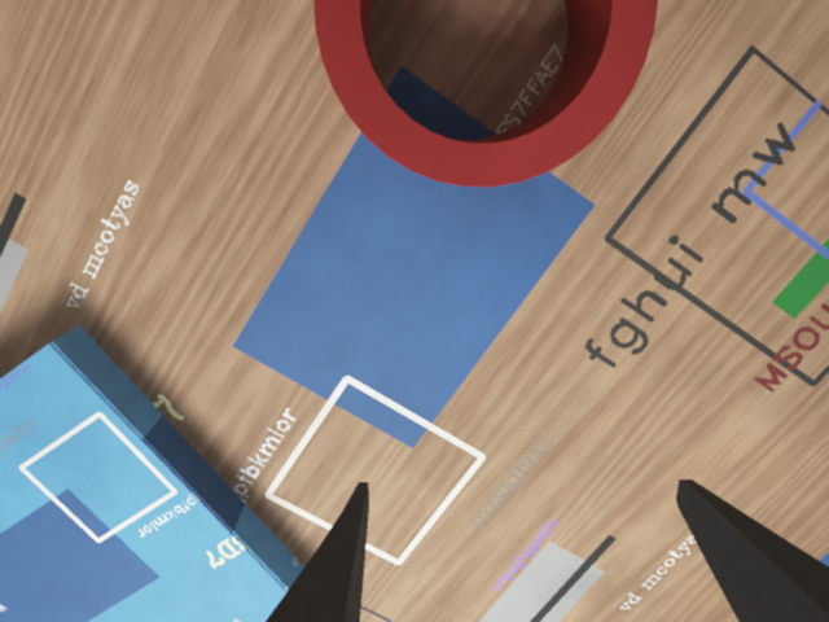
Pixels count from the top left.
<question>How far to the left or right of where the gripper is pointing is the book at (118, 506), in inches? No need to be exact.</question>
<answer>6 left</answer>
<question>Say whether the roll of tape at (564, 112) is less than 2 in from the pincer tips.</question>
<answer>nope</answer>
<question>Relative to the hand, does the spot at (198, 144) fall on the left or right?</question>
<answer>left</answer>
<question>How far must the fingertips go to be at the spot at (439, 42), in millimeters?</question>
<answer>167</answer>
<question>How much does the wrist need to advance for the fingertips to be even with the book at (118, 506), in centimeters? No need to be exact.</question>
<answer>10</answer>
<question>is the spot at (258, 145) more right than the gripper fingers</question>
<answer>nope</answer>
